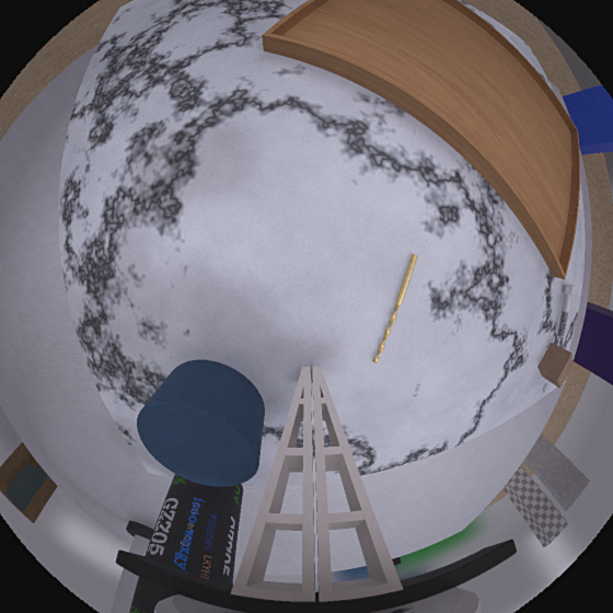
fingers to the drill bit forward along the gripper's axis	9 millimetres.
finger alignment to the can located at 198,524	Left 62 millimetres, then down 63 millimetres.
Image vertical correction to aim the gripper at the bolt	Up.
gripper line to the cube, vertical (wrist cam)	Down 20 millimetres.
end effector tip to the cylinder located at 205,424 distance	55 millimetres.
